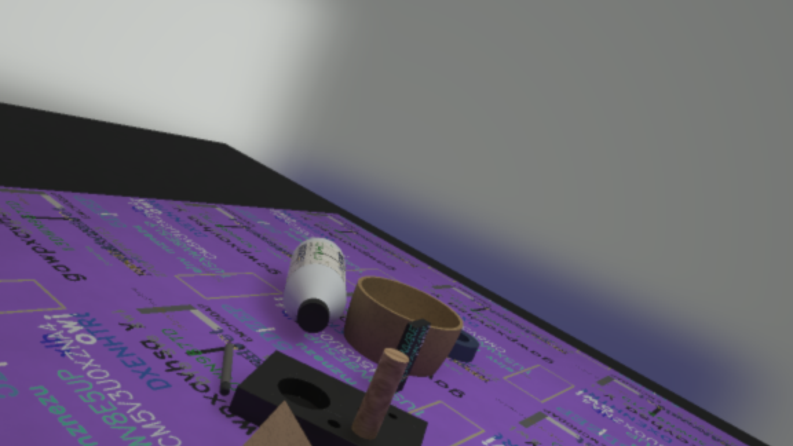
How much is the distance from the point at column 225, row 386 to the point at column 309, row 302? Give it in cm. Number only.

14.8

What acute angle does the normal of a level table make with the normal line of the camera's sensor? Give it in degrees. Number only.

79

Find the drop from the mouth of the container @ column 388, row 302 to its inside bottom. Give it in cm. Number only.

5.4

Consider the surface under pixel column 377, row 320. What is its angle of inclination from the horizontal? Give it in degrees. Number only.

88

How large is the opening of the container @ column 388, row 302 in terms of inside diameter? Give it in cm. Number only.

10.9

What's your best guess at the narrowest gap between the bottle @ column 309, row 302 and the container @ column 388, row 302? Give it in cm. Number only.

0.6

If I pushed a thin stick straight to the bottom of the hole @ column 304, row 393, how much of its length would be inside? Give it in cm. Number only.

1.5

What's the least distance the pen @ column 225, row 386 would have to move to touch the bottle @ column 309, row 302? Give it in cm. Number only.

7.0

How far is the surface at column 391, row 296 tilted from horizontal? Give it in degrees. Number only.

87

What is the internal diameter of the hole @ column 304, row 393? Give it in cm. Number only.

4.2

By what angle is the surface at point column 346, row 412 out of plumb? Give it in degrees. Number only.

89

